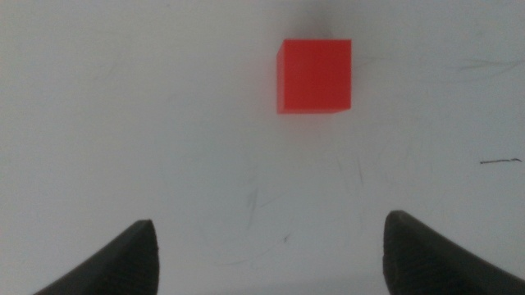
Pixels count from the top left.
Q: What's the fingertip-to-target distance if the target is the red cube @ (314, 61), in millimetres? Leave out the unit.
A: 167
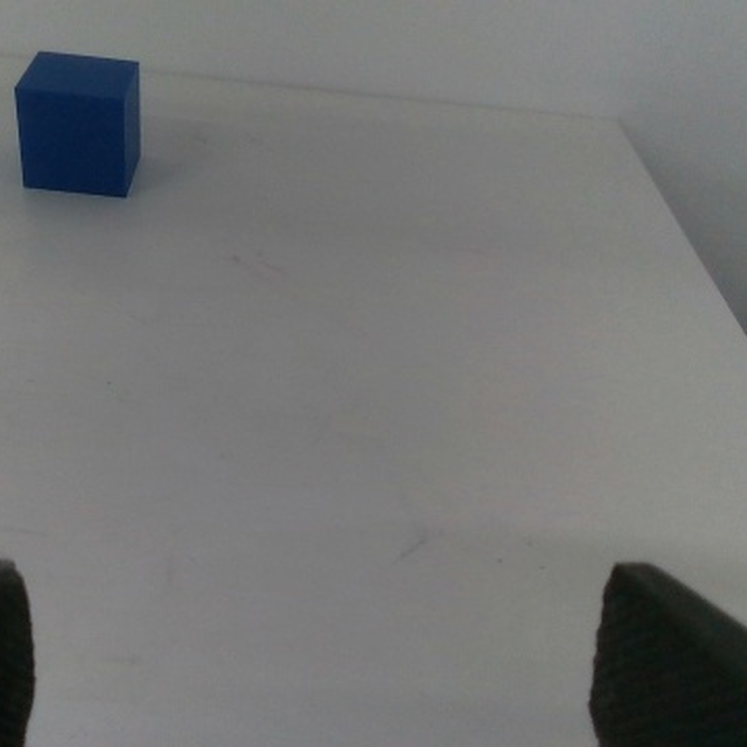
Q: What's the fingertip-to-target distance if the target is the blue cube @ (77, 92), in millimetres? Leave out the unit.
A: 373
